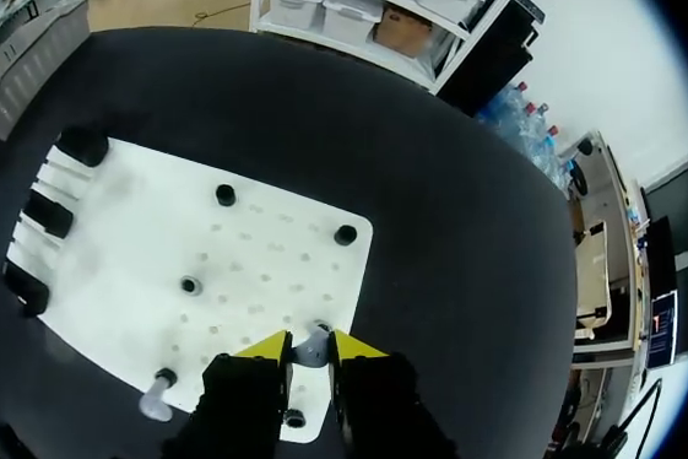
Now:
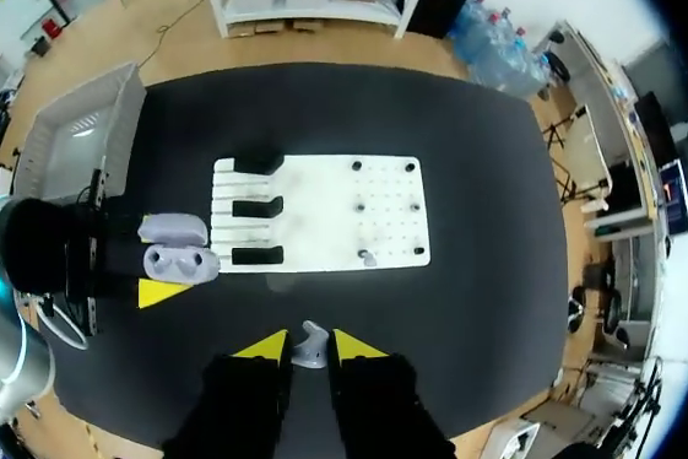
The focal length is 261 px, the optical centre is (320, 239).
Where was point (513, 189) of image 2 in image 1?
[527, 320]
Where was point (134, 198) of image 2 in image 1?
[5, 149]
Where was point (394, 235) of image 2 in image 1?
hidden
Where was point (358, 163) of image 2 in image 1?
[228, 191]
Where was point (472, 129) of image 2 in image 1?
[492, 202]
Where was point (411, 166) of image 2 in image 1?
[349, 233]
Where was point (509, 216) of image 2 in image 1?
[508, 367]
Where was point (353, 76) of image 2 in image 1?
[318, 62]
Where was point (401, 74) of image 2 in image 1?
[400, 84]
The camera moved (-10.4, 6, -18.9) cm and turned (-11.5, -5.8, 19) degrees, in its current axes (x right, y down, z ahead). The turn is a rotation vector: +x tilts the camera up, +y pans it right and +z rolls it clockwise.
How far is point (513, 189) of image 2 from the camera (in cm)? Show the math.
In image 1: (527, 320)
Lens distortion: too large to triangulate
Depth by eye ~ 36.9 cm
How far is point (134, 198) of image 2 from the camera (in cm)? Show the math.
In image 1: (5, 149)
Lens distortion: too large to triangulate
Depth by eye ~ 32.8 cm
